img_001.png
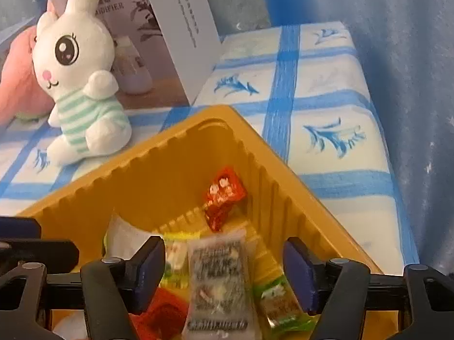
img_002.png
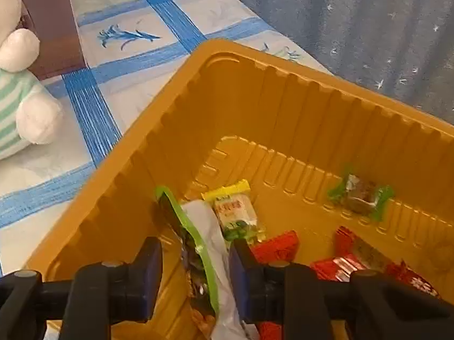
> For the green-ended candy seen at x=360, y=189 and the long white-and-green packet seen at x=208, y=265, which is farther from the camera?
green-ended candy
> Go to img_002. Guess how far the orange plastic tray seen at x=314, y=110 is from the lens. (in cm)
26.5
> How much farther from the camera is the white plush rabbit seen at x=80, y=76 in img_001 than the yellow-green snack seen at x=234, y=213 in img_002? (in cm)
8.1
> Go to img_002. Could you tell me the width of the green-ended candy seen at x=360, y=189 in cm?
2.5
